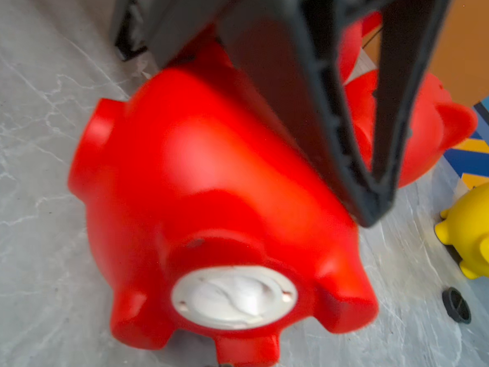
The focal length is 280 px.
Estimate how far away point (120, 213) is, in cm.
8.6
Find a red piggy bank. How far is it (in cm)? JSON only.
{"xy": [223, 233], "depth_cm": 7.5}
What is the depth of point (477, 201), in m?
0.314
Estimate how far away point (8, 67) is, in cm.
16.4
